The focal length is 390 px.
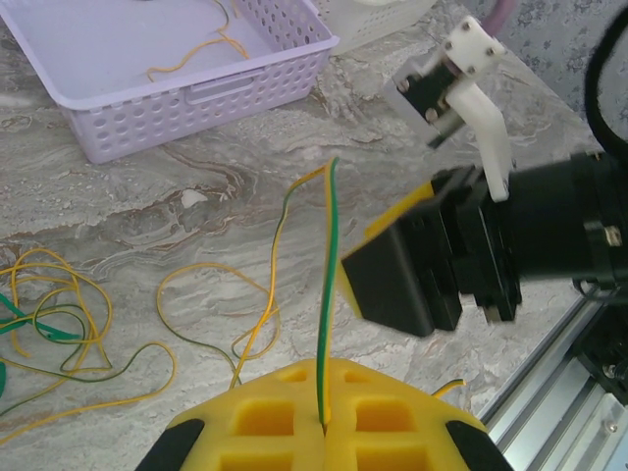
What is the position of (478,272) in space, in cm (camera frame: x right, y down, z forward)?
(6.8, 1.5, 16.3)

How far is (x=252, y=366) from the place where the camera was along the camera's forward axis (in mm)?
290

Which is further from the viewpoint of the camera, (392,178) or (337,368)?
(392,178)

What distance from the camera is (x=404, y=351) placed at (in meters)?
0.329

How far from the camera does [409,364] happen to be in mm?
326

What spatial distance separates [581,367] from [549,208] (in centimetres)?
29.9

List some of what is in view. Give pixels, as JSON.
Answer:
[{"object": "thin yellow strand", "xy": [268, 312]}, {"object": "thin green cable", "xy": [329, 295]}]

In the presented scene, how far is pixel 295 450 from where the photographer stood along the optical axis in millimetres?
57

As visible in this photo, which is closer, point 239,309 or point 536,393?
point 239,309

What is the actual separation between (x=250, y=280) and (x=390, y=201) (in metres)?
0.170

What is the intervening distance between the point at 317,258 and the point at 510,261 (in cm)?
19.3

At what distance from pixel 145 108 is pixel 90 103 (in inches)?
1.57

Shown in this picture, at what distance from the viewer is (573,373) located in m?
0.369

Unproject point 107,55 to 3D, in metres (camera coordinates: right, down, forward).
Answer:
(-0.212, -0.181, 0.381)

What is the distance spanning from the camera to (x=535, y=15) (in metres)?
0.636

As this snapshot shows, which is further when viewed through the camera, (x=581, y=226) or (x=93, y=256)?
(x=93, y=256)

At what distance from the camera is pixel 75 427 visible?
0.794 feet

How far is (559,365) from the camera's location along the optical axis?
14.50 inches
